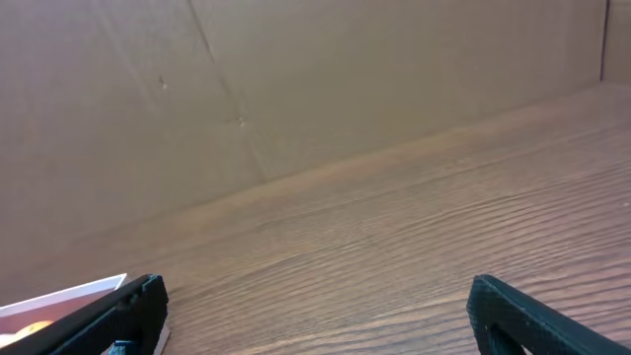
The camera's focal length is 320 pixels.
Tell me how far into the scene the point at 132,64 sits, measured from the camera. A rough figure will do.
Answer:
I'd estimate 54 cm.
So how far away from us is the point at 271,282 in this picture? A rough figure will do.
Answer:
About 38 cm from the camera.
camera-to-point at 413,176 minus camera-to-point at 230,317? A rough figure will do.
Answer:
The gap is 15 cm.
